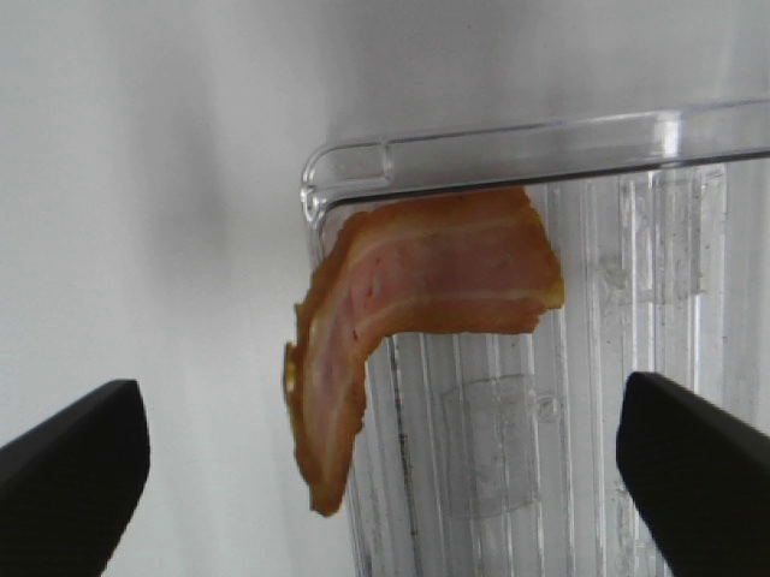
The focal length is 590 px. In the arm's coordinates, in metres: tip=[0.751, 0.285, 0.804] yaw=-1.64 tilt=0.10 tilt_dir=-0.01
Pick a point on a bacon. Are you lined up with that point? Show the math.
Bacon: at (458, 263)
Where the gripper would land: (380, 319)
Offset right in the picture ≈ 0.025 m
Offset up in the picture ≈ 0.014 m
Picture right, in the arm's axes = (cos(yaw), sin(yaw)) = (cos(-1.64), sin(-1.64)) = (-0.069, -0.998)
Picture up, in the arm's axes = (-sin(yaw), cos(yaw)) = (0.998, -0.069)
Move = offset right × picture right + offset up × picture up = 0.025 × (-0.069, -0.998) + 0.014 × (0.998, -0.069) = (0.012, -0.026) m
Goal = tip + move = (0.751, 0.285) + (0.012, -0.026) = (0.763, 0.259) m
Distance to move = √(0.012² + (-0.026)²) = 0.029 m
Lined up (within 0.02 m)? 0.029 ≥ 0.02, so no
